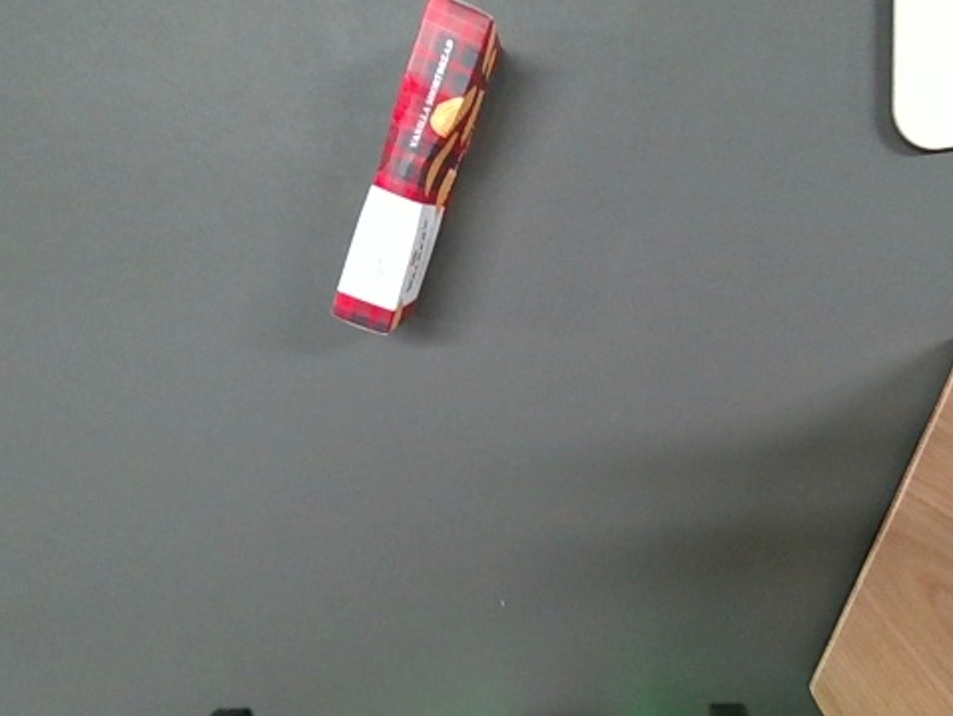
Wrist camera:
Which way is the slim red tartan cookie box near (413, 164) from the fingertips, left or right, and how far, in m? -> The left/right displacement of the slim red tartan cookie box near (413, 164) relative to the tool tip is 0.063 m left.
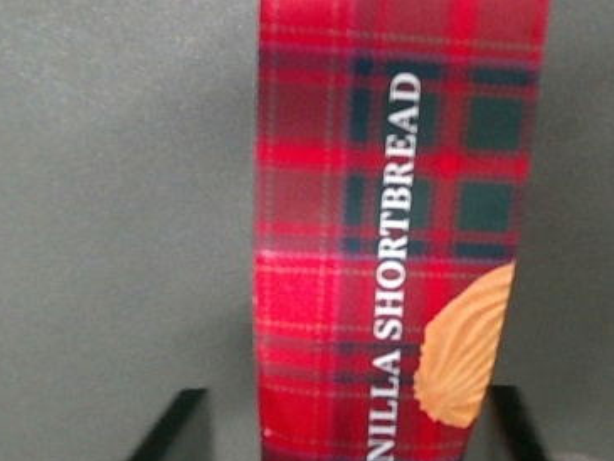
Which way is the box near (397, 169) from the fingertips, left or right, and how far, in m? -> The left/right displacement of the box near (397, 169) relative to the tool tip is 0.013 m right.
